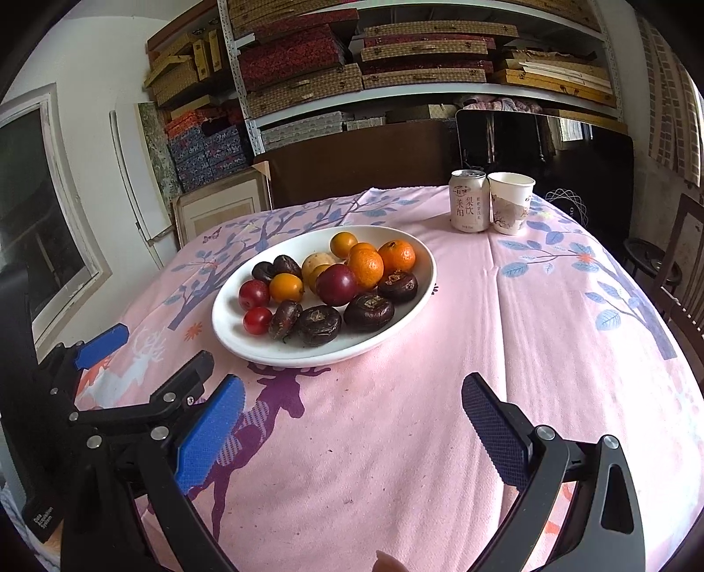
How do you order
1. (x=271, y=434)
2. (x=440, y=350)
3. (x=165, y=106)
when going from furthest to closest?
(x=165, y=106), (x=440, y=350), (x=271, y=434)

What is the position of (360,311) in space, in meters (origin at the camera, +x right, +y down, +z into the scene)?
(0.006, 0.010, 0.242)

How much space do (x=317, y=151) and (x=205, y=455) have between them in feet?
4.036

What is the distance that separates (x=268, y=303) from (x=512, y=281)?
0.278 metres

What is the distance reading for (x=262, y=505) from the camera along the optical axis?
141mm

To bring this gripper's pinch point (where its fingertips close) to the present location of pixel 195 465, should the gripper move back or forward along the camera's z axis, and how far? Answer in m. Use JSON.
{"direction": "back", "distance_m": 0.067}

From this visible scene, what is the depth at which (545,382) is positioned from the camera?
0.548 feet

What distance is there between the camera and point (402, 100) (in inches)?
40.12

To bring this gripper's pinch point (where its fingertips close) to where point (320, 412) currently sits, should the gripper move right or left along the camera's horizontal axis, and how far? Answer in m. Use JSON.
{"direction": "left", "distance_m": 0.028}

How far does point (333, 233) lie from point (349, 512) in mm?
354

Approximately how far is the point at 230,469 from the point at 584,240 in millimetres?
499

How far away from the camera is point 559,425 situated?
13.6cm

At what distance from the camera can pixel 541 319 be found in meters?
0.215

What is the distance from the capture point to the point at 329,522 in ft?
0.421

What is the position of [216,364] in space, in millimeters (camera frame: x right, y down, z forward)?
(-148, 69, 261)

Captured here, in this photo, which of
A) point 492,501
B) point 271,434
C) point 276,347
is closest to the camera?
point 492,501

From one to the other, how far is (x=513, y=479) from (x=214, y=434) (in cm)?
10.2

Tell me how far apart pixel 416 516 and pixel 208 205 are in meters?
1.486

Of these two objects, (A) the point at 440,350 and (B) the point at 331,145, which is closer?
(A) the point at 440,350

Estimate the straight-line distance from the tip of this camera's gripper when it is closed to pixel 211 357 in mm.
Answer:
90

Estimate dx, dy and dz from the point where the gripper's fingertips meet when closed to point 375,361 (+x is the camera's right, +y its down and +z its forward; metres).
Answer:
(0.018, 0.017, 0.102)

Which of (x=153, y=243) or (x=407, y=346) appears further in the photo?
(x=153, y=243)

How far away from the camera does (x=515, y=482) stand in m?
0.059

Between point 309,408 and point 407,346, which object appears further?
point 407,346

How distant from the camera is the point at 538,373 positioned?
0.176 m

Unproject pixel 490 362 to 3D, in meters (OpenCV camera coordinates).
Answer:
(0.113, 0.051, 0.200)

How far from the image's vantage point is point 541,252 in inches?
11.53
